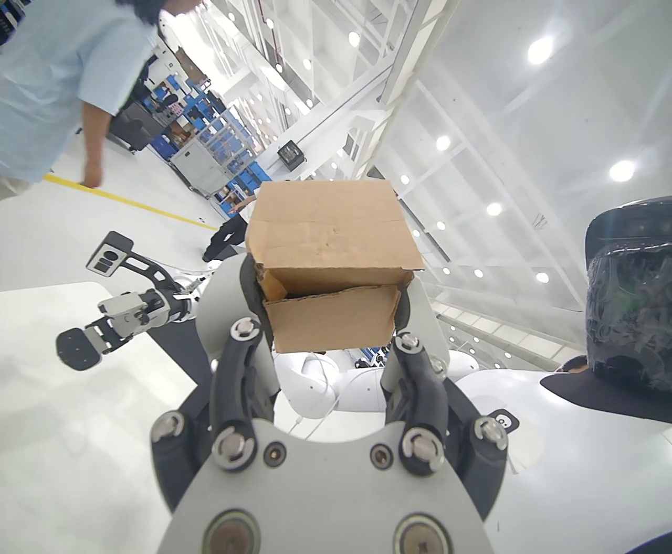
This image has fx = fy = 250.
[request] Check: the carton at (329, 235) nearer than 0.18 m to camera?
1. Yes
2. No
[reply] 1
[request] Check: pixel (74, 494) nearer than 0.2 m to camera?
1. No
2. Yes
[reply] 1
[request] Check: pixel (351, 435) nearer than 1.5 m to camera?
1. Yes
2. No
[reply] 2
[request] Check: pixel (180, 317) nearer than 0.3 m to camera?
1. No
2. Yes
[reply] 1
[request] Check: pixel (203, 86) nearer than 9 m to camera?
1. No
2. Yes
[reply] 2
